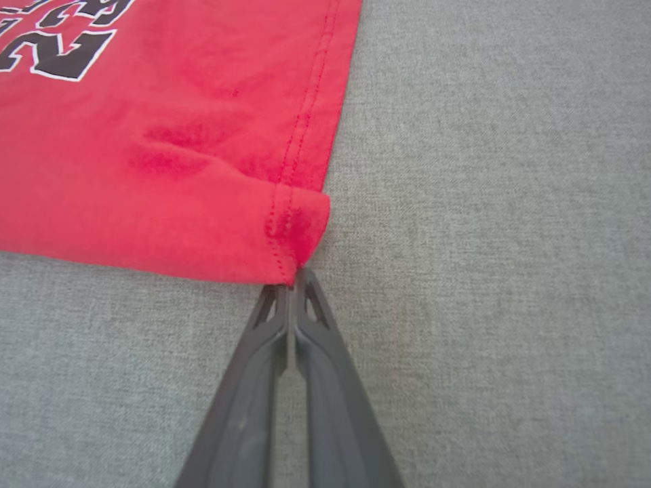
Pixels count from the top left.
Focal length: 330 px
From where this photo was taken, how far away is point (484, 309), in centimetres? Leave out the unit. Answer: 10.8
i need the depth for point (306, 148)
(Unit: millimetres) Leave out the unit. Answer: 129
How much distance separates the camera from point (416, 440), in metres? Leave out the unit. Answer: 0.093
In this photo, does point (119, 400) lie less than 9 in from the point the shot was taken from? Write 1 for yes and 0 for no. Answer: 1
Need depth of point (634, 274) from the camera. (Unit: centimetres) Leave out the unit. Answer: 11.1
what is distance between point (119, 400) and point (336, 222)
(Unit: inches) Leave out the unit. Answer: 3.6
